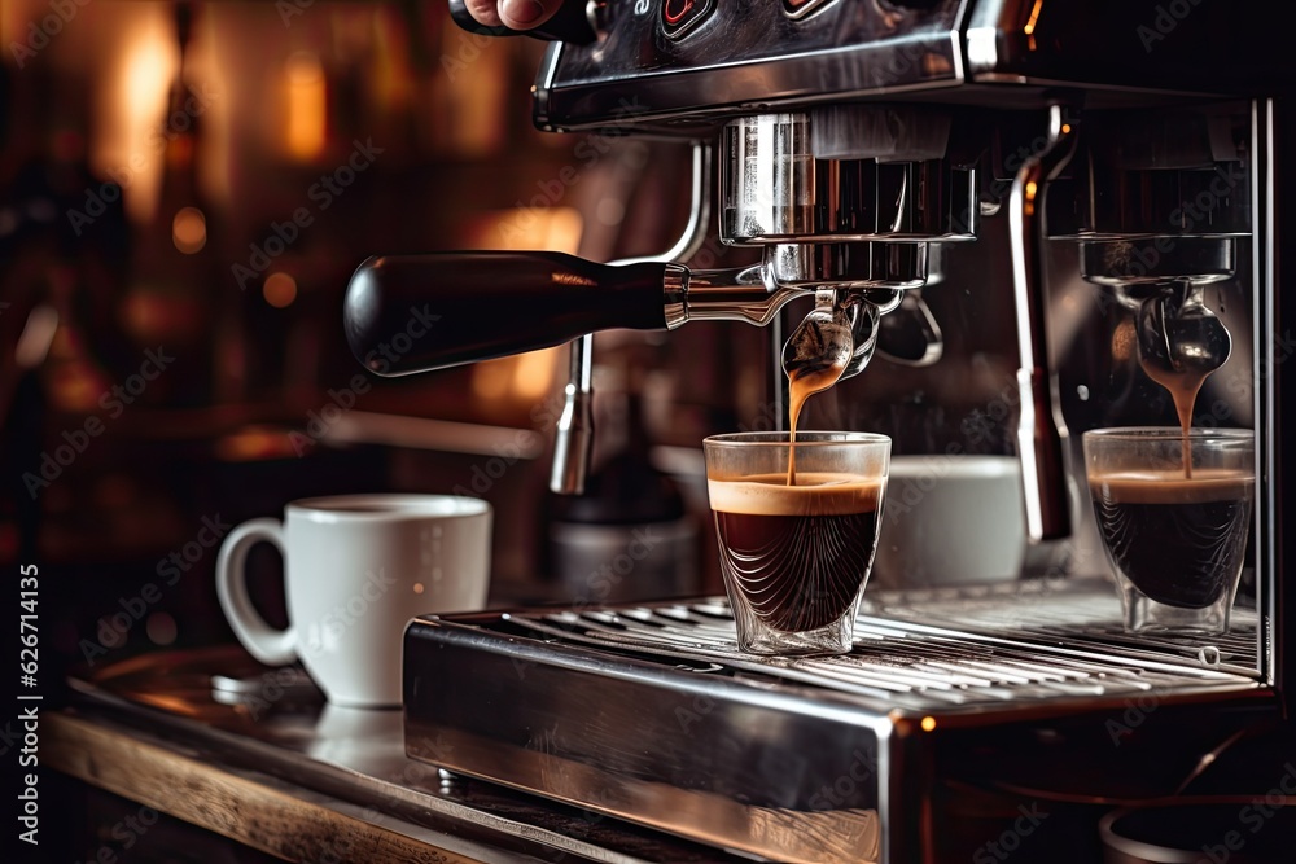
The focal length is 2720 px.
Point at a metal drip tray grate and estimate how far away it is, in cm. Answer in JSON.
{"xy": [936, 649], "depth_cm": 95.4}
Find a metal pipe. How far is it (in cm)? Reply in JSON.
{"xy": [1036, 334], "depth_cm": 87.1}
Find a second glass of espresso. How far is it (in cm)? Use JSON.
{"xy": [796, 533], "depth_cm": 93.2}
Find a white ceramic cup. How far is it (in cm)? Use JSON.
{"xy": [359, 583], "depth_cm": 113.2}
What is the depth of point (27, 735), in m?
1.13
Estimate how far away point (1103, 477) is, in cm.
99.5
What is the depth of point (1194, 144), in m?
0.93
